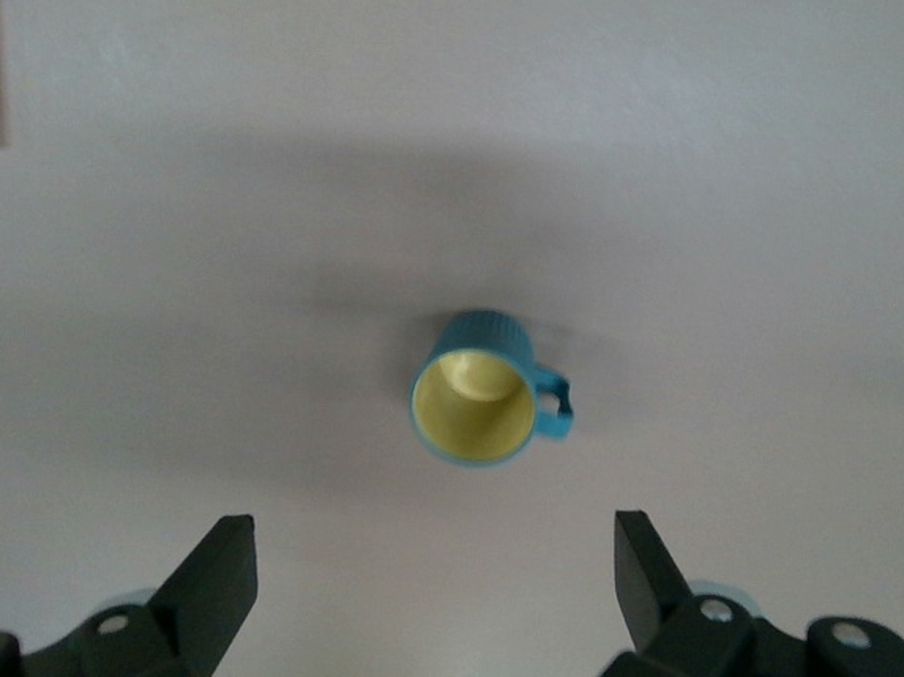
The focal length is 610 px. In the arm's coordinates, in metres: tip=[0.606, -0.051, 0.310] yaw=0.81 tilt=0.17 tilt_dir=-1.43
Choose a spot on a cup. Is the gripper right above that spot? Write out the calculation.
Cup: at (480, 385)
Going straight down, the gripper lands at: (500, 278)
Error right in the picture ≈ -0.016 m
Error up in the picture ≈ -0.085 m
Picture right, in the arm's axes = (cos(yaw), sin(yaw)) = (cos(0.81), sin(0.81)) = (0.689, 0.724)
Picture up, in the arm's axes = (-sin(yaw), cos(yaw)) = (-0.724, 0.689)
Move = error right × picture right + error up × picture up = -0.016 × (0.689, 0.724) + (-0.085) × (-0.724, 0.689) = (0.051, -0.070) m
New position = tip + move = (0.606, -0.051) + (0.051, -0.070) = (0.657, -0.121) m
Length of the move = √(0.051² + (-0.070)²) = 0.087 m
Lined up (within 0.02 m)? 0.087 ≥ 0.02, so no
